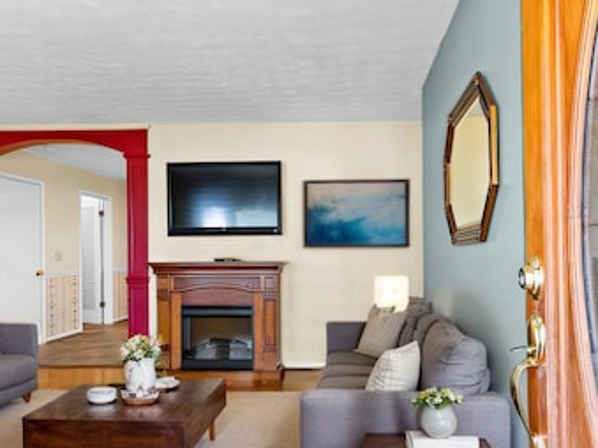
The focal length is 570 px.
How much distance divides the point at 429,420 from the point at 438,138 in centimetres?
266

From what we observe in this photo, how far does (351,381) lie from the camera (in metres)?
3.19

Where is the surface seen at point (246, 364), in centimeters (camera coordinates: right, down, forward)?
(-51, 137, 552)

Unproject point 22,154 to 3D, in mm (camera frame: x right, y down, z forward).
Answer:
(-3301, -819, 7076)

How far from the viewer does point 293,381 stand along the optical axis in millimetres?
5153

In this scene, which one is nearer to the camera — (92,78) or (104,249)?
(92,78)

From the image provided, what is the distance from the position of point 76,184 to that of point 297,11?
20.7 feet

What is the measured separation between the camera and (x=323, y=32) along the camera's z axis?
3.50m

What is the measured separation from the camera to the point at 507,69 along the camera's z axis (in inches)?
87.5

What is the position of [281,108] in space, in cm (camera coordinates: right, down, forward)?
(-15, -104, 525)

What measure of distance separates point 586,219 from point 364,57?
339 centimetres

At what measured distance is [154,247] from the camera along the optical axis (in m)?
5.86

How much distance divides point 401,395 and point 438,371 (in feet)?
0.57

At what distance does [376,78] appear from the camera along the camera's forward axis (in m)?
4.38

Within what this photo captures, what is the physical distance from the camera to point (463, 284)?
3.10m

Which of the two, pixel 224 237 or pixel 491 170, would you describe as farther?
pixel 224 237

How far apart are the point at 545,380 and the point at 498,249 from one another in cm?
164

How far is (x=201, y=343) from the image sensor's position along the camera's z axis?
5677 mm

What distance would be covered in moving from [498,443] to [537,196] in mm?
1529

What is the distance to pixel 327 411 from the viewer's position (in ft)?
7.06

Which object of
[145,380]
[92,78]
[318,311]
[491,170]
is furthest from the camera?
[318,311]

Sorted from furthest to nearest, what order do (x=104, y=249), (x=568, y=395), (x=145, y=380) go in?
(x=104, y=249), (x=145, y=380), (x=568, y=395)

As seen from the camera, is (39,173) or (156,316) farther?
(39,173)
